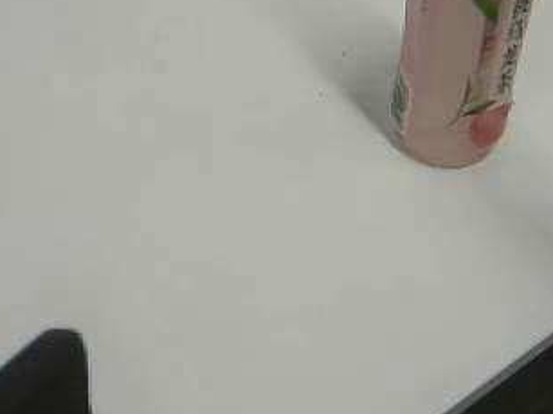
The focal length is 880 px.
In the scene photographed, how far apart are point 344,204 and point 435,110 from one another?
0.068 m

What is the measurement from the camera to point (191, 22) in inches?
21.83

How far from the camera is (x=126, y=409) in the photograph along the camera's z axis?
0.398m

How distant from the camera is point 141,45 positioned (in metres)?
0.541

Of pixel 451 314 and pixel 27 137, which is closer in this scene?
pixel 451 314

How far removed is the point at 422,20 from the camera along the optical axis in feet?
1.344

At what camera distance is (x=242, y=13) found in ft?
1.831

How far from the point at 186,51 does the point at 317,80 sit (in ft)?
0.275

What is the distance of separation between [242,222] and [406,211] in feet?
0.279

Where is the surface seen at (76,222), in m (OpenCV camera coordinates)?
(-0.101, 0.007, 0.461)

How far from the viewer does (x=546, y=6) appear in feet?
1.828

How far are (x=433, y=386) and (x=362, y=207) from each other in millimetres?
103

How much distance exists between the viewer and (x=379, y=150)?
485mm

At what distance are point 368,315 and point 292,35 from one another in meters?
0.203

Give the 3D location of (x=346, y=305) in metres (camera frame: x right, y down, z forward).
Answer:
(0.034, 0.047, 0.426)

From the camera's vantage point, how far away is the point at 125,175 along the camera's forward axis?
1.571 feet

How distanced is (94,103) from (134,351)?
0.163 metres

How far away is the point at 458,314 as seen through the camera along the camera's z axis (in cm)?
42.1

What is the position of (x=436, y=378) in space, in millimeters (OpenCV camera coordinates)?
(72, 77, 402)

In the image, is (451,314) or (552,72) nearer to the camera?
(451,314)

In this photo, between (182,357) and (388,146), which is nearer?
(182,357)
